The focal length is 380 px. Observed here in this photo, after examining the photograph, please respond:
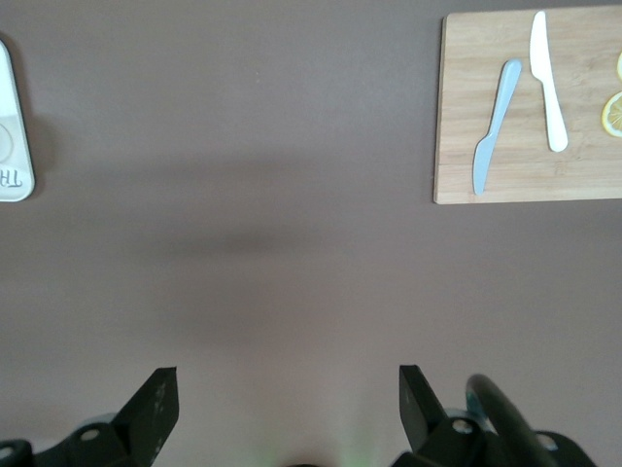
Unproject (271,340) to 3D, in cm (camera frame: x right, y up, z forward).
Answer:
(-6.7, -16.8, 60.1)

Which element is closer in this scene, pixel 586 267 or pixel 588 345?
pixel 586 267

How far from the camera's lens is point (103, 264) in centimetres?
56.6

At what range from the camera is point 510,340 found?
0.600m

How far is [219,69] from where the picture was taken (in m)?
0.487

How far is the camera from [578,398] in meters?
0.632

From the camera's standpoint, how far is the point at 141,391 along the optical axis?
0.128 metres

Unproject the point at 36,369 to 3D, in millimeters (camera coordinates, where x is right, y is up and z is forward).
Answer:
(-461, -223, 620)

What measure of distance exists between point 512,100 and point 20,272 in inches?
29.57

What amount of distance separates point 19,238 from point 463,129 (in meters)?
0.656

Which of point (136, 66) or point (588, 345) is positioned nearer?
point (136, 66)

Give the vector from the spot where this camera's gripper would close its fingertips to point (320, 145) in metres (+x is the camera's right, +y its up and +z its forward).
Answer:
(0.020, 0.182, 0.351)

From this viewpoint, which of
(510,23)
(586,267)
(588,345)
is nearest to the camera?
(510,23)

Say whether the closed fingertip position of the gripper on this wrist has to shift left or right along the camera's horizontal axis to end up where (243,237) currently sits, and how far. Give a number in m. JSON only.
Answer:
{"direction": "left", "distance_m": 0.092}

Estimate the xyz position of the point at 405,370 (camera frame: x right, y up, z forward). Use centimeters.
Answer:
(3.6, -5.2, 14.5)

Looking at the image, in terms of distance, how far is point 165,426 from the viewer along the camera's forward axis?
0.138 metres

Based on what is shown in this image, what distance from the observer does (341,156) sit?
0.519m

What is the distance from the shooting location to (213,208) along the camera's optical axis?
541 millimetres

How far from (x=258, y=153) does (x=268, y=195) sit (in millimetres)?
60

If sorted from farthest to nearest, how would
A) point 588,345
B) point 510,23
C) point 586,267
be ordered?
1. point 588,345
2. point 586,267
3. point 510,23

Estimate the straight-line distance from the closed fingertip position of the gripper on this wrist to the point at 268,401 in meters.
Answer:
0.526

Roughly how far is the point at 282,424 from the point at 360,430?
13.6 cm

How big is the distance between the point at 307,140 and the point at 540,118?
31.1 cm

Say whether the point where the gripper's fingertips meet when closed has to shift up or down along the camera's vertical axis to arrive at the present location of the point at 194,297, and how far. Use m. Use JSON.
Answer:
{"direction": "down", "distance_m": 0.036}

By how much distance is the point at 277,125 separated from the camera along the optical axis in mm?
508

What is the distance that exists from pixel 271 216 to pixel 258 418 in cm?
36.1

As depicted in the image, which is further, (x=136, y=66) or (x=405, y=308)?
(x=405, y=308)
